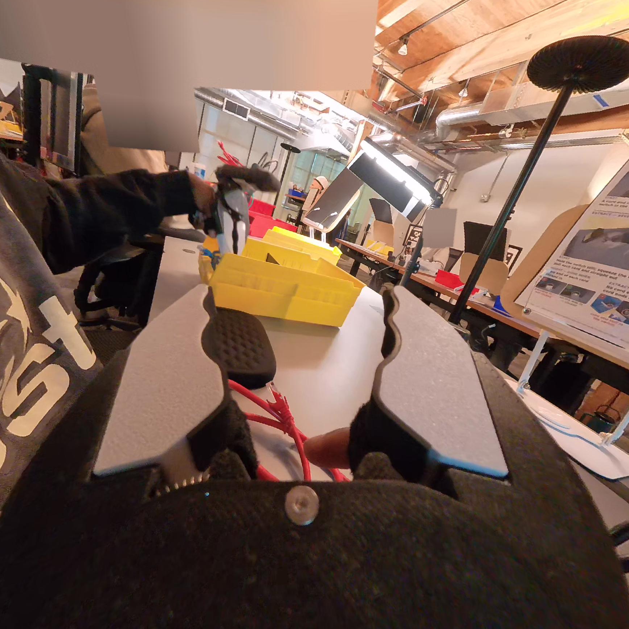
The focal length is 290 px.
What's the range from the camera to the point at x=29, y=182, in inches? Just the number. 11.5
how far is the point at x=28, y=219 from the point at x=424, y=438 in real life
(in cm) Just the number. 39.5
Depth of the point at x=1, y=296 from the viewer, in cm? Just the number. 18.0
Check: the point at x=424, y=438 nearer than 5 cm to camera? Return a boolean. False
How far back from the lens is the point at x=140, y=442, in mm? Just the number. 63
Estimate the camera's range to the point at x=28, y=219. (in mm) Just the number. 276
